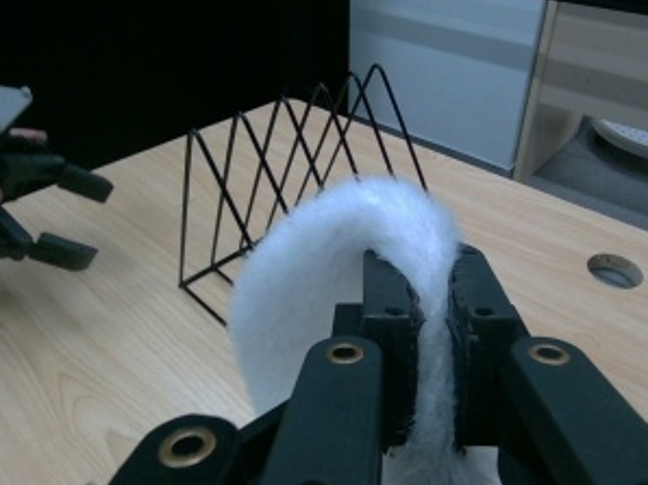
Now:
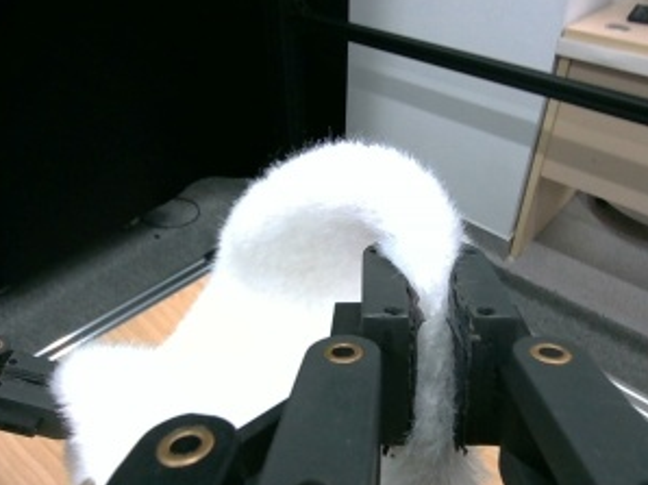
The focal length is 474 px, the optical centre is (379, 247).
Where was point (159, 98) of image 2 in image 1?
[171, 39]
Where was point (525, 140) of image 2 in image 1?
[521, 65]
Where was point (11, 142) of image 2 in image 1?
[34, 71]
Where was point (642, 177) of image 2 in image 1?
[634, 91]
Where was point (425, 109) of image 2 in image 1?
[425, 45]
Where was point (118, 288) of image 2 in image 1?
hidden
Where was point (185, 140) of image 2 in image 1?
[196, 84]
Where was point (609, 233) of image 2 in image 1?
[608, 168]
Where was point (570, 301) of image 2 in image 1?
hidden
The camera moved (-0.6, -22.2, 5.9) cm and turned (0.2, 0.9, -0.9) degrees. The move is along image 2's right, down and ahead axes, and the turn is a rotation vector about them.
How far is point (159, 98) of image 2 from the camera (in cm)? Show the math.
Same point in image 1: (171, 39)
Lens distortion: small
With the camera's turn undone = (171, 39) rotated by (-0.2, -0.9, 0.9) degrees = (166, 36)
Shift in y = 36 - 98 = -62 px
Pixels from centre = 36 - 247 = -211 px
Depth = (focal length * move down - pixels from centre * move ahead) / shift = (474 * (-22.2) - (-211) * 5.9) / (-62) = (-10522.8 - (-1244.9)) / (-62) = -9277.9 / (-62) = 149.6 cm
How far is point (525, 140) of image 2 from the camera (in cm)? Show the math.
Same point in image 1: (521, 65)
Lens distortion: small
With the camera's turn undone = (521, 65) rotated by (-0.2, -0.9, 0.9) degrees = (516, 70)
Shift in y = 70 - 140 = -70 px
Pixels from centre = 70 - 247 = -177 px
Depth = (focal length * move down - pixels from centre * move ahead) / shift = (474 * (-22.2) - (-177) * 5.9) / (-70) = (-10522.8 - (-1044.3)) / (-70) = -9478.5 / (-70) = 135.4 cm
